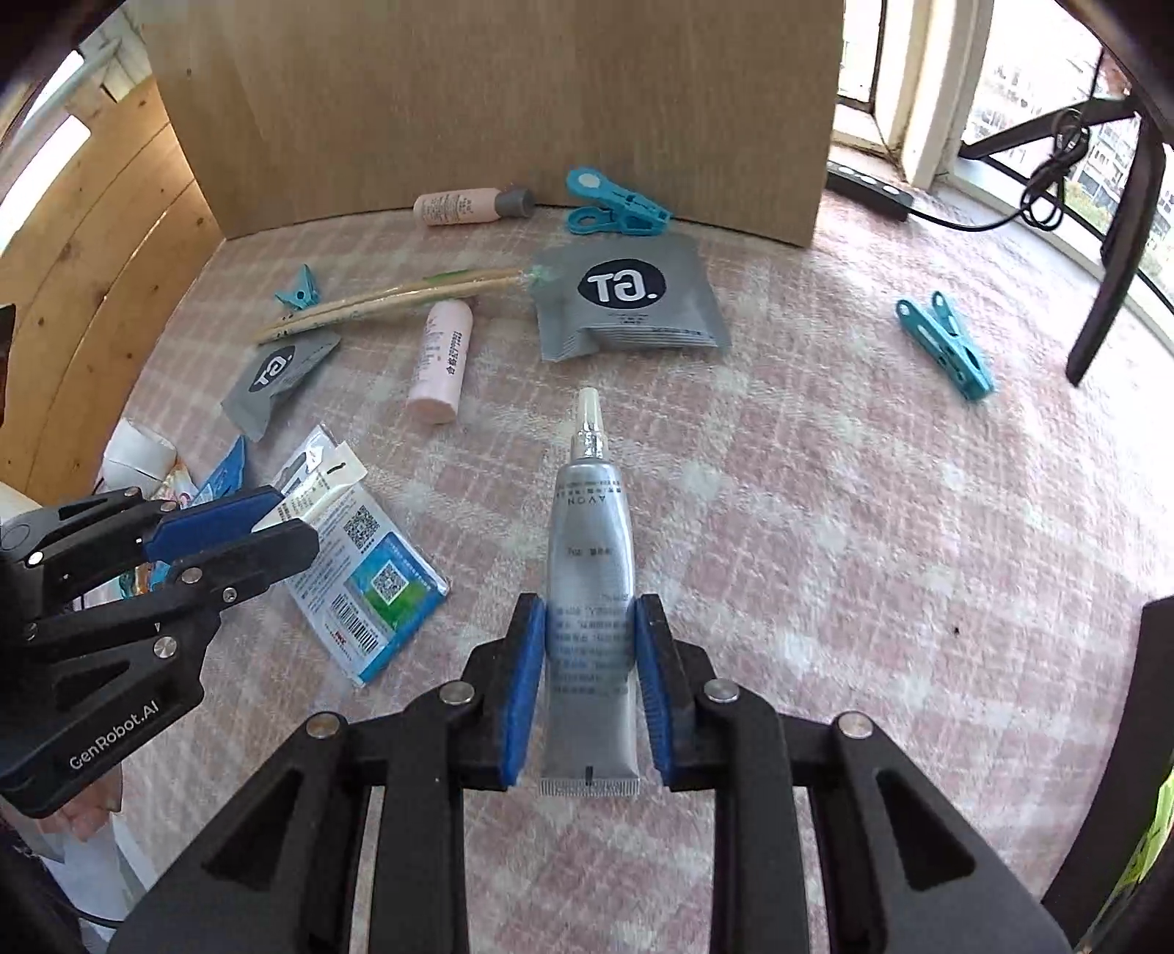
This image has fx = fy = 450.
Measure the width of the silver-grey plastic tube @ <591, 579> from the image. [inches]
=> The width across the silver-grey plastic tube @ <591, 579> works out to 1.0 inches.
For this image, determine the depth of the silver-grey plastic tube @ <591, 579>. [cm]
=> The distance between the lens and the silver-grey plastic tube @ <591, 579> is 11.9 centimetres.
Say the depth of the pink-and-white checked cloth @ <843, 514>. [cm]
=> The z-distance from the camera to the pink-and-white checked cloth @ <843, 514> is 13.5 centimetres.
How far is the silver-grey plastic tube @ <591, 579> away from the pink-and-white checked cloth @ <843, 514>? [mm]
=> From the silver-grey plastic tube @ <591, 579> to the pink-and-white checked cloth @ <843, 514> it is 88 millimetres.
